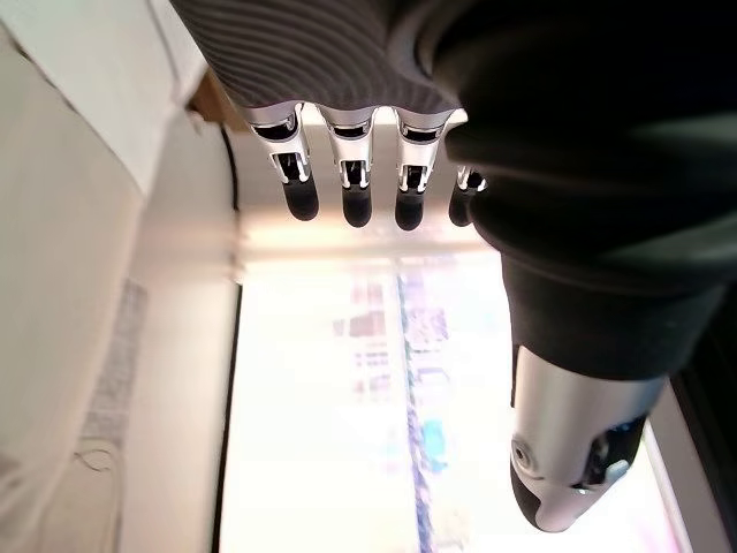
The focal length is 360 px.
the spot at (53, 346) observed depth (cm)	52.4
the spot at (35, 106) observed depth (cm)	47.0
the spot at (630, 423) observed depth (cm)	7.1
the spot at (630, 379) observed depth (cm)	6.2
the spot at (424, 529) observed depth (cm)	200.6
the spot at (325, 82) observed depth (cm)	7.4
